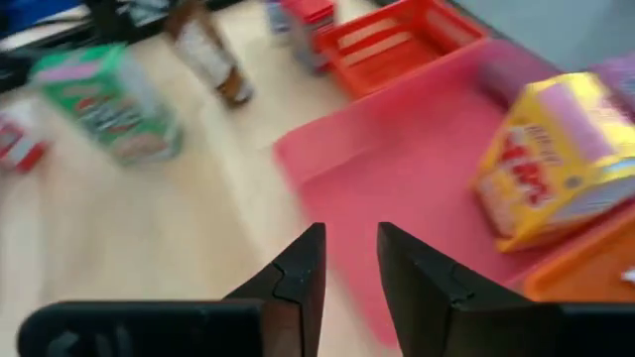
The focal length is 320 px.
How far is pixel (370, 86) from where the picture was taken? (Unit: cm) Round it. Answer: Somewhere near 39 cm.
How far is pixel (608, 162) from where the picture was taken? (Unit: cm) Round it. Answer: Somewhere near 16 cm.
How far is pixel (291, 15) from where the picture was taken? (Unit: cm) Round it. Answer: Somewhere near 37 cm.
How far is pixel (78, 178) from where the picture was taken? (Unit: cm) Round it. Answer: Somewhere near 37 cm.
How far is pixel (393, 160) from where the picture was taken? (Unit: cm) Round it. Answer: Somewhere near 33 cm.
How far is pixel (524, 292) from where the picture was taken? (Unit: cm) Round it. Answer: Somewhere near 20 cm.
